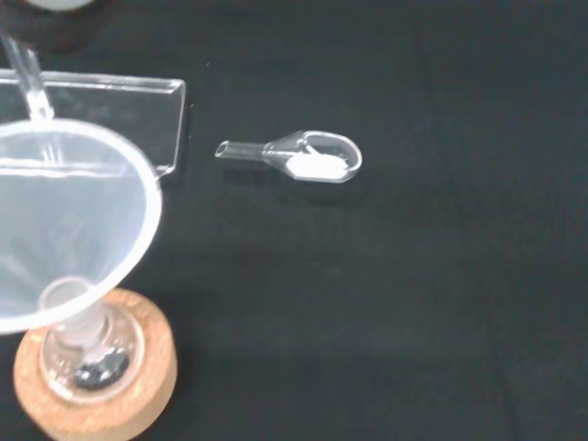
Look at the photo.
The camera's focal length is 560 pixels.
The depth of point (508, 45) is 53.5 cm.
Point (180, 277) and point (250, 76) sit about 20.2 cm from each other.
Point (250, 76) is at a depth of 47.9 cm.
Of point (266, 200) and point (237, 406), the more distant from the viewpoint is point (266, 200).
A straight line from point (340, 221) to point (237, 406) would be 14.7 cm long.
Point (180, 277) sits 35.9 cm from the camera.
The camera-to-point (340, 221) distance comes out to 39.7 cm.
